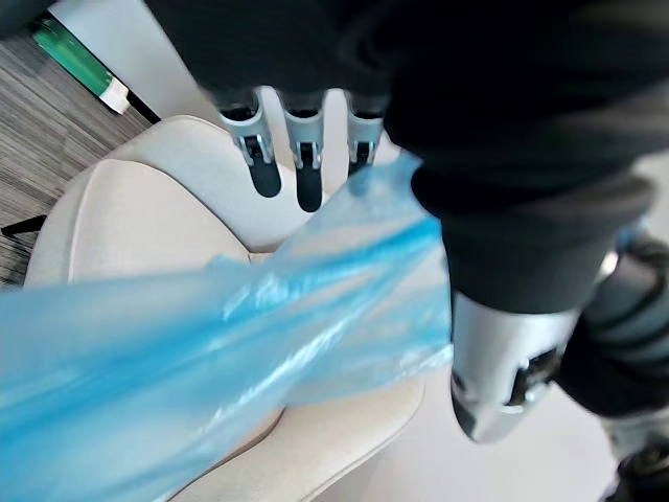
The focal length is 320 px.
Along the camera's viewing axis, pixel (249, 252) is 890 millimetres out.
Seen from the camera, pixel (341, 463) lies at a depth of 509 millimetres.
From where the picture was taken, pixel (16, 321) is about 216 millimetres away.
Between pixel (207, 54) and pixel (341, 463), the distance is 581 millimetres.
Along the optical axis, pixel (640, 471) is offset behind pixel (207, 54) by 40 millimetres.
